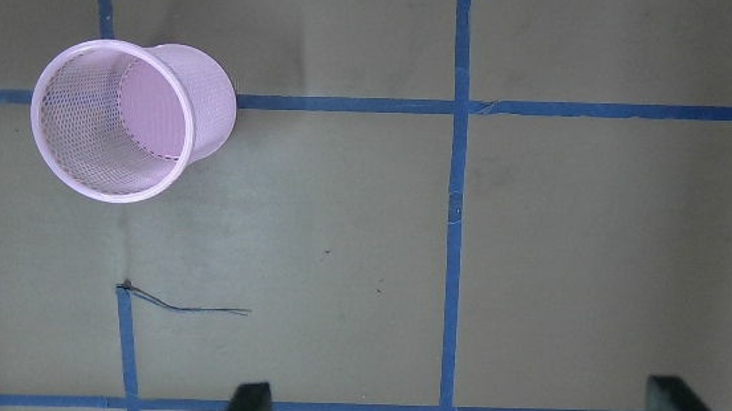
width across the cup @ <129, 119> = 12 cm
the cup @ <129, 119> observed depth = 43 cm
